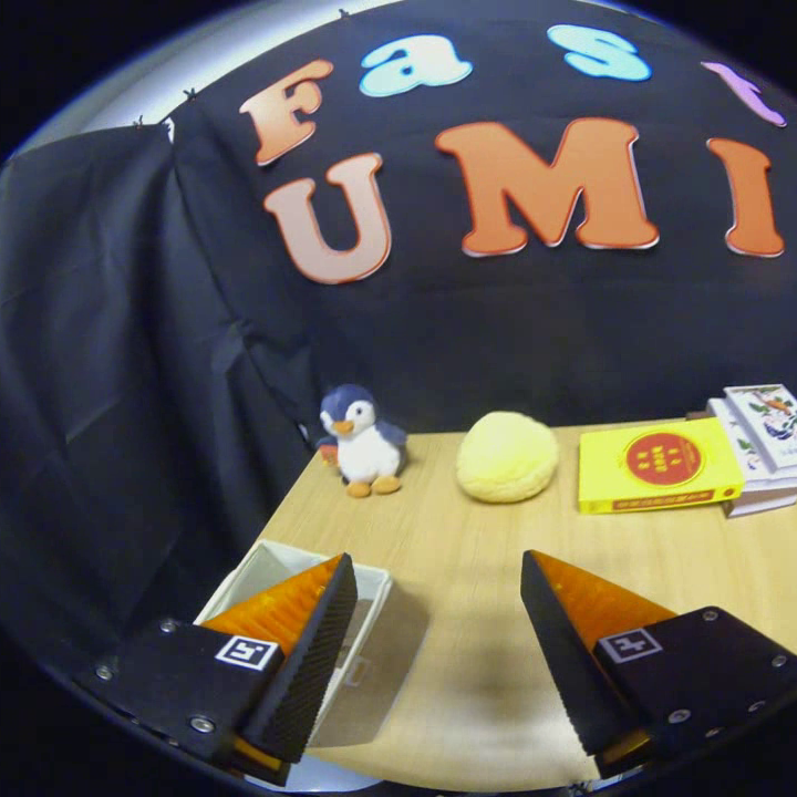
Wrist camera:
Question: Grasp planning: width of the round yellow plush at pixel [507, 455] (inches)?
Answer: ~6.3 inches

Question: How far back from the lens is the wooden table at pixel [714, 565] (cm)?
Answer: ~34.9 centimetres

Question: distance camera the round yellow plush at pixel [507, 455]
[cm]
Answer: ~53.8 centimetres

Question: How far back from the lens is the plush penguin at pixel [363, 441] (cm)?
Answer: ~64.4 centimetres

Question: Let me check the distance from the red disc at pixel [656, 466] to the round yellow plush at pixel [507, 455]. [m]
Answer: ~0.240 metres

